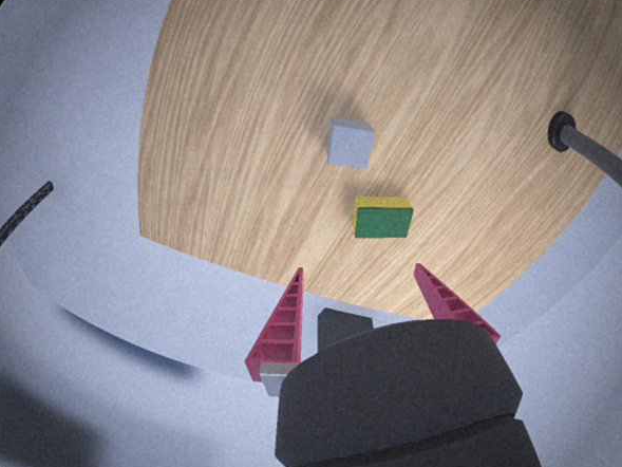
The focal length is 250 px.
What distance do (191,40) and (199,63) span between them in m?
0.041

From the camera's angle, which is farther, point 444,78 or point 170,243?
point 170,243

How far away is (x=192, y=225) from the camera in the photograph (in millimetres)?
473

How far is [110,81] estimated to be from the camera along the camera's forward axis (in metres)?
0.897

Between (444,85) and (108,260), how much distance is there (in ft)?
9.165

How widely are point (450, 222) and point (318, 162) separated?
302 mm

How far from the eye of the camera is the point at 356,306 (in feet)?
7.122

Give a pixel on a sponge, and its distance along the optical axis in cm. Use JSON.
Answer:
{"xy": [381, 217], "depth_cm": 40.3}

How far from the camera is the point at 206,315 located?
2.362 meters

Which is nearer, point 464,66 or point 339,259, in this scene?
point 464,66

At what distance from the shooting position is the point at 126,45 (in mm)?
782

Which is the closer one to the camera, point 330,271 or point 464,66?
point 464,66

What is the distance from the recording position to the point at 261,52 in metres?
0.273

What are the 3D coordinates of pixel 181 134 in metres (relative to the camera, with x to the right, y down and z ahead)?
(-0.218, -0.165, 0.349)

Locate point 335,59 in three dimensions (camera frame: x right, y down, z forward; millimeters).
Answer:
(32, -241, 280)

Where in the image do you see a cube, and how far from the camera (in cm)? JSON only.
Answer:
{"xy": [350, 143], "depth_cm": 30.8}

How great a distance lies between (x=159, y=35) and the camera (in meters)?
0.236

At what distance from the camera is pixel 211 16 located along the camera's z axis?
230mm

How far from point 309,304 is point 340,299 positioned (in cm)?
159.8
